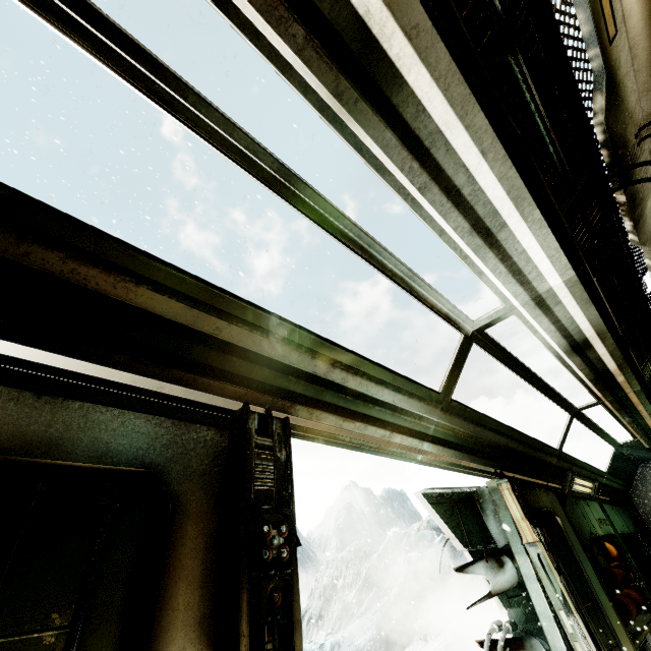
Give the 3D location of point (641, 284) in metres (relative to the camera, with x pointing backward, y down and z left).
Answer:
(-3.30, -0.42, -3.21)

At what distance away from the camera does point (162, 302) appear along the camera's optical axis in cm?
151

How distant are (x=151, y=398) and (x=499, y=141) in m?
2.18

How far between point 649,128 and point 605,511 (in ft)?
27.0

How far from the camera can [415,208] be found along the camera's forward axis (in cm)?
195

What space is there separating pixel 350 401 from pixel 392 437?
633mm

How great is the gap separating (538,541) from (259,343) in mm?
3745

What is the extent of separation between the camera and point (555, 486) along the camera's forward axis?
5359mm

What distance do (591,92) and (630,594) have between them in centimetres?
775

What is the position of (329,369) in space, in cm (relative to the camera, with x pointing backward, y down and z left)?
(-215, 29, -2)

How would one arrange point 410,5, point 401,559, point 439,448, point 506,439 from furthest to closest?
point 401,559
point 506,439
point 439,448
point 410,5

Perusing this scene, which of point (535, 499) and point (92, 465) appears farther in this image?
point (535, 499)

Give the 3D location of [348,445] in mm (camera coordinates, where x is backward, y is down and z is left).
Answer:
(-2412, 886, -170)

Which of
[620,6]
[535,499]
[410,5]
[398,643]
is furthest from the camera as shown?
[398,643]

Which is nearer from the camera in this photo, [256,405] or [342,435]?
[256,405]

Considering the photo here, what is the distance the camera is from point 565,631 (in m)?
3.32

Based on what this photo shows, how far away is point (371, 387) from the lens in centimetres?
241

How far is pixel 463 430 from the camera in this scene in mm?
3299

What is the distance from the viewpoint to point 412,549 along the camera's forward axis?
1762cm

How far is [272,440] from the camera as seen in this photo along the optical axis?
1.76 m

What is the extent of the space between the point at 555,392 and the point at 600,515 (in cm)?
444

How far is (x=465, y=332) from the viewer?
2.99 meters

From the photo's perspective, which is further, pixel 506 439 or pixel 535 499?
pixel 535 499
